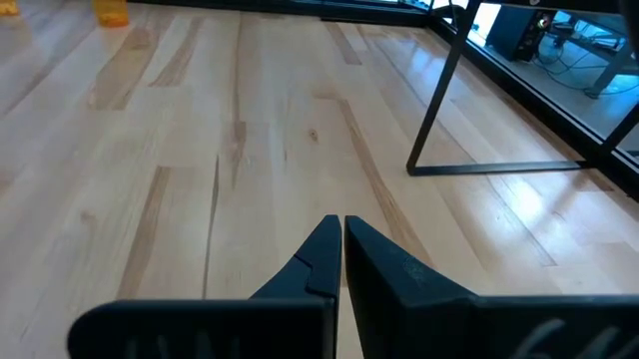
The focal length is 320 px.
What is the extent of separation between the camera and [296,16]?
562 millimetres

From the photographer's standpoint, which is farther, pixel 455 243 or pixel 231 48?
pixel 231 48

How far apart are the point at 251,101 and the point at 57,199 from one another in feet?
0.61

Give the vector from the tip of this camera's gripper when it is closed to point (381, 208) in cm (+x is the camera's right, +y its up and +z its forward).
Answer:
(3.7, -0.4, 13.3)

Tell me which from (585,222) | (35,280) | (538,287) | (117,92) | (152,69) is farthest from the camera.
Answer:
(152,69)

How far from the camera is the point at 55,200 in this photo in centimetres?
21.3

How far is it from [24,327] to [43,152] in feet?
0.47

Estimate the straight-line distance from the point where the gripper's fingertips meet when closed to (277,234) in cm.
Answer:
11.3

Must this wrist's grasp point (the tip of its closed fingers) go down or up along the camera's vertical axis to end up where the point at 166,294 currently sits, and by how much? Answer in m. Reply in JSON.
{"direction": "down", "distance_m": 0.044}

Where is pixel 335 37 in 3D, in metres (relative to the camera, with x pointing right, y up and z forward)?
(0.029, 0.221, 0.507)

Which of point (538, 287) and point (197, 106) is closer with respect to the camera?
point (538, 287)

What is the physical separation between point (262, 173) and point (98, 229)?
0.373 ft

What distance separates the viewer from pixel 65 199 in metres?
0.21

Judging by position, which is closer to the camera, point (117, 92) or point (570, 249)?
point (570, 249)

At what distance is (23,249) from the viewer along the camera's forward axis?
0.18 metres

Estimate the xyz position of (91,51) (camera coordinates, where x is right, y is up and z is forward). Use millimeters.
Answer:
(-264, 149, 378)

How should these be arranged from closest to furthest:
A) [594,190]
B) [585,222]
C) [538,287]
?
[538,287] → [585,222] → [594,190]

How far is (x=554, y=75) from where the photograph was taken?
290.7cm

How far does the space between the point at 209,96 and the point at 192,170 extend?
0.12 m

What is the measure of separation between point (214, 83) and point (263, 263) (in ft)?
0.77

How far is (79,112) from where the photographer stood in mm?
288

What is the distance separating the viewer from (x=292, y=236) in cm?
21.4

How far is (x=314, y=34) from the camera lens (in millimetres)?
504

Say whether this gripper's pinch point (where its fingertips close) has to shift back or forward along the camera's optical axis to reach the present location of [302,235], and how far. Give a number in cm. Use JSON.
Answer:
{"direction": "forward", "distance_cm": 10.6}

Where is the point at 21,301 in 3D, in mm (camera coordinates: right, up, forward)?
(-150, -62, 164)

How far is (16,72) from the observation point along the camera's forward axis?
0.32 meters

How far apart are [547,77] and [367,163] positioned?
3.43 meters
